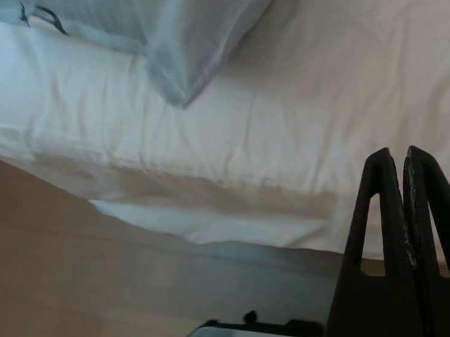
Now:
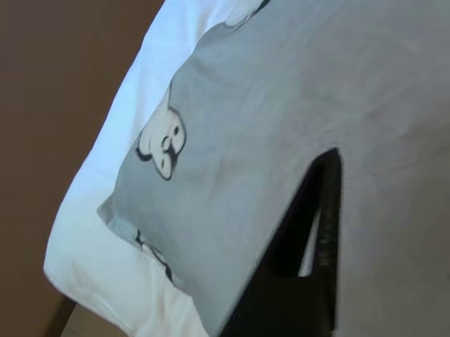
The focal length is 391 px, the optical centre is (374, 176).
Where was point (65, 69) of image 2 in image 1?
out of view
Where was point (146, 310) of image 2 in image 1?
[40, 101]
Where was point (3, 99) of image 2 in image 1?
out of view
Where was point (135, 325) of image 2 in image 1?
[31, 122]
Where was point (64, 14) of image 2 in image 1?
out of view
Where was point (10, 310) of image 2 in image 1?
out of view
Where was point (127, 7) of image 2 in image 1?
out of view
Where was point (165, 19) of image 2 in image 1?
out of view
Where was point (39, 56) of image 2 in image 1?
out of view
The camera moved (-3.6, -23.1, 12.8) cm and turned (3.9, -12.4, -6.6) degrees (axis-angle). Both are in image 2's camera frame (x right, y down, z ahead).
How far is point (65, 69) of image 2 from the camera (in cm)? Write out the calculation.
Match in image 1: out of view, so can't triangulate
Depth by eye ≈ 112.9 cm
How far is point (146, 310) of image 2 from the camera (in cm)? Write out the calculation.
Match in image 1: (40, 101)
Lens distortion: small
Without the rotation = (40, 101) rotated by (-3.9, 12.4, 6.6) degrees = (175, 109)
Parallax in y = 109 − 310 = -201 px
Pixels from centre = 109 − 176 = -67 px
Depth = (focal length × move down − pixels from centre × move ahead) ÷ parallax = (391 × (-23.1) − (-67) × 12.8) ÷ (-201) = (-9032.1 − (-857.6)) ÷ (-201) = -8174.5 ÷ (-201) = 40.7 cm
